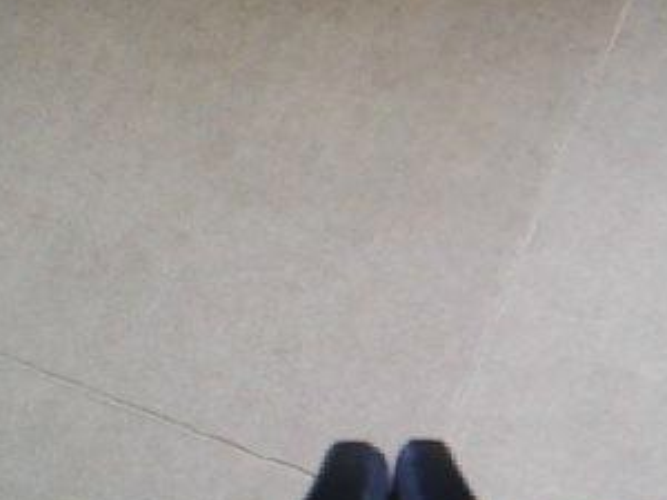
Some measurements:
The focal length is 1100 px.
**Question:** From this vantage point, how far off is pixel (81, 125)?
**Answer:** 31.8cm

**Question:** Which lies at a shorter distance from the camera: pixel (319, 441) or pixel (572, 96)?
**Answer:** Pixel (319, 441)

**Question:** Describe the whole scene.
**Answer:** The view shows a plain, beige-grey speckled surface, slightly blurry. A thin dark line runs across the lower left, and a paler line slants down the right side. Two dark, blunt-ended shapes, likely gripper fingers, poke in from the bottom edge.

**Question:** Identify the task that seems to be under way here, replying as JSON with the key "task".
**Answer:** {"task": "unclear; no object is being handled"}

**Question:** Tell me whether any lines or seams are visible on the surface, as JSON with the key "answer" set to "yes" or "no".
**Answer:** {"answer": "yes"}

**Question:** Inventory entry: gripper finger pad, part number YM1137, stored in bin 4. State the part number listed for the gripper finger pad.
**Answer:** The part number listed for the gripper finger pad is YM1137.

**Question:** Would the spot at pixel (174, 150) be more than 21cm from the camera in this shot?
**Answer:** Yes

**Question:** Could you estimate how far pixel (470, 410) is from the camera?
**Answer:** 25.9cm

